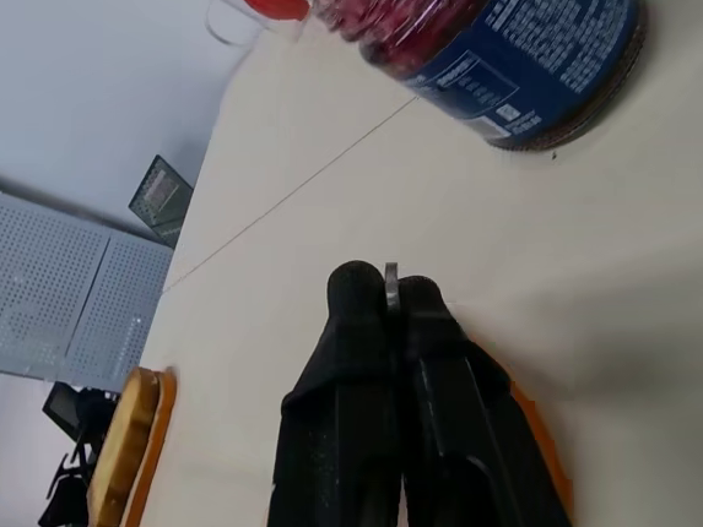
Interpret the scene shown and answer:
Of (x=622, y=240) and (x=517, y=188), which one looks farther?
(x=517, y=188)

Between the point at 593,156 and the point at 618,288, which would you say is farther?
the point at 593,156

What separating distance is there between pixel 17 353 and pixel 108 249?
37.3 centimetres

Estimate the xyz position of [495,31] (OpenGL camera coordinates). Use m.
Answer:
(0.034, 0.056, -0.117)

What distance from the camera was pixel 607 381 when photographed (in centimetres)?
11.3

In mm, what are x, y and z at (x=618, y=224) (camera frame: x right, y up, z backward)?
(68, 10, -125)

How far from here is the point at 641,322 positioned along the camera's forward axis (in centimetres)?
11.2

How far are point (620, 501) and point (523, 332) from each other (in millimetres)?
48

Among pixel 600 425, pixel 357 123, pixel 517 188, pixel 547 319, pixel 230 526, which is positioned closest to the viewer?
pixel 600 425

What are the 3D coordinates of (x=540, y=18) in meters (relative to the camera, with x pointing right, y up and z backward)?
(0.045, 0.059, -0.116)

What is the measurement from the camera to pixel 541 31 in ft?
0.39

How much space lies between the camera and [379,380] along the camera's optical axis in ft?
0.22

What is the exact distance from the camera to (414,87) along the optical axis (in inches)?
5.50

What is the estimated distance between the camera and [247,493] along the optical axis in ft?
0.81

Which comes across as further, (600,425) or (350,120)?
(350,120)

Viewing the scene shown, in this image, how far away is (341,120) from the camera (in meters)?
0.32

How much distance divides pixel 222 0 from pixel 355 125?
11.16 inches

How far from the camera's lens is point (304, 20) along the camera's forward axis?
48.9 cm

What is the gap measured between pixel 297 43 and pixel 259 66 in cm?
13.5

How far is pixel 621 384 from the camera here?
111 mm

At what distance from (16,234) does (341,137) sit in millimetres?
1363

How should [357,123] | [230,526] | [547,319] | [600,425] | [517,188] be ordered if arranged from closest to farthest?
[600,425] → [547,319] → [517,188] → [230,526] → [357,123]

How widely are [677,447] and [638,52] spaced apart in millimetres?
102
